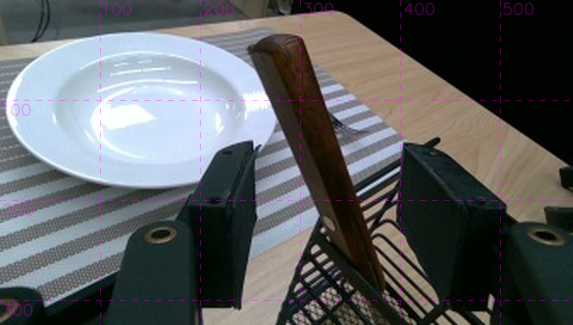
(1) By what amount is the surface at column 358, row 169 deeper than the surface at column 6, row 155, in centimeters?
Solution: By about 7.5 centimeters.
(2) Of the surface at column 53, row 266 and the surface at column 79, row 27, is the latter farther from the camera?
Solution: yes
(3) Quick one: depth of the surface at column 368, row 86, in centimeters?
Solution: 48.4 centimeters, roughly.
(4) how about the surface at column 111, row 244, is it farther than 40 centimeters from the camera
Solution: no
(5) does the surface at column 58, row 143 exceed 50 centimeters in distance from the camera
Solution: no
